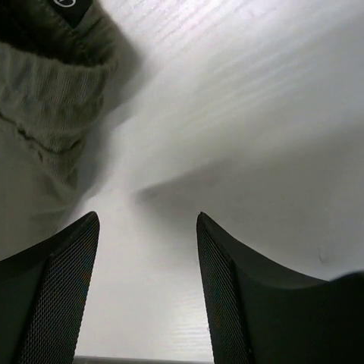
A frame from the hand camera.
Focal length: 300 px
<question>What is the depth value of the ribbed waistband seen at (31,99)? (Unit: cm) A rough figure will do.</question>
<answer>12</answer>
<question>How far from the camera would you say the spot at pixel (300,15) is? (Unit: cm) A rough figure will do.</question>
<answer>10</answer>
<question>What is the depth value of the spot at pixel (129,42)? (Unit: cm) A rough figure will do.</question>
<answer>12</answer>
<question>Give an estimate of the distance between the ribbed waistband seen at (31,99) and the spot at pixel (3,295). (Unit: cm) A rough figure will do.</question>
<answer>9</answer>
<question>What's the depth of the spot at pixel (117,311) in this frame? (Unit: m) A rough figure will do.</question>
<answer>0.24</answer>
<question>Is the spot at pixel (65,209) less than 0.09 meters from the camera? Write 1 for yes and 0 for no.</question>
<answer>0</answer>
